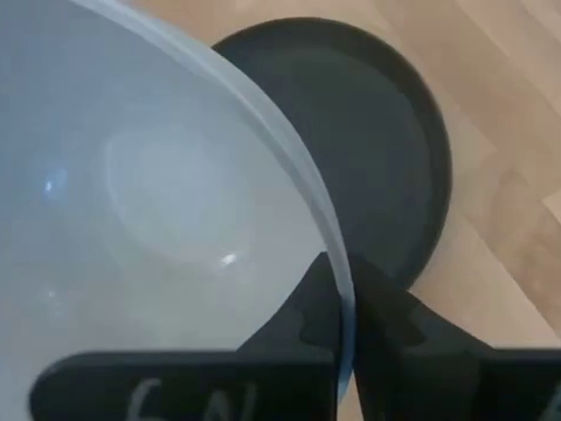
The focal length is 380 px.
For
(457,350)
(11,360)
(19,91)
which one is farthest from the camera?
(11,360)

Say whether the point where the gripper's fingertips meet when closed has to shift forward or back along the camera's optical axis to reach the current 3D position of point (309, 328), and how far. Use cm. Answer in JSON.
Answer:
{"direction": "back", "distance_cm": 4.6}

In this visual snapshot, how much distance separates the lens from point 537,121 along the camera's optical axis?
25.8cm

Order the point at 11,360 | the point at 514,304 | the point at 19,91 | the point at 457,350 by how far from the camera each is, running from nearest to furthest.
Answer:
the point at 457,350 < the point at 19,91 < the point at 11,360 < the point at 514,304

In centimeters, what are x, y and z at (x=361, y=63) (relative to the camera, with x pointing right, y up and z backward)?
(5.8, 10.4, -26.5)

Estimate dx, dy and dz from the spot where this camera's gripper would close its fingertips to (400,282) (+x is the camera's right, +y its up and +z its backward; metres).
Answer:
(0.062, -0.030, -0.143)

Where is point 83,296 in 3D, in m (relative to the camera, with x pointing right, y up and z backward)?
(-0.077, -0.034, -0.155)

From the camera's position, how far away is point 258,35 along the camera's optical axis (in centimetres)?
29.3

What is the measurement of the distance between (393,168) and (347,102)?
0.059 m

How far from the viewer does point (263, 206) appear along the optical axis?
0.131 metres

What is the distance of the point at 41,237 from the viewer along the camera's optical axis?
150 mm

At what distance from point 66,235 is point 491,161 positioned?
267mm

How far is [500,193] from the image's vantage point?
26.2cm

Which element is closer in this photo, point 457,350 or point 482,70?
point 457,350

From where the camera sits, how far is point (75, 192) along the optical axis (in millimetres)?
149

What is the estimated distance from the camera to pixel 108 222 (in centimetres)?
15.3

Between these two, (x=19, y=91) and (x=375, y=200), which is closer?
(x=19, y=91)

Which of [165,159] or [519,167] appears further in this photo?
[519,167]

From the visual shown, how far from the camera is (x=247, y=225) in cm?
13.8

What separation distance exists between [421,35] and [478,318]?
0.221 meters

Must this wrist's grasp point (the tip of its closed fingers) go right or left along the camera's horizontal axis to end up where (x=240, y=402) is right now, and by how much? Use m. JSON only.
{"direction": "left", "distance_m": 0.023}

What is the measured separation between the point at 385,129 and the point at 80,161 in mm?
195

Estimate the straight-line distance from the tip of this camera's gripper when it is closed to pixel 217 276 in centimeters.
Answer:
5.9

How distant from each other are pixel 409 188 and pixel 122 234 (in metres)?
0.189

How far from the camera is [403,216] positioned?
10.40 inches

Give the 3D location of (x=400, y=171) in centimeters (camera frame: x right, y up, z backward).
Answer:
(8.5, 2.8, -26.3)

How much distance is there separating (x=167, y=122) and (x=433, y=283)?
0.224 meters
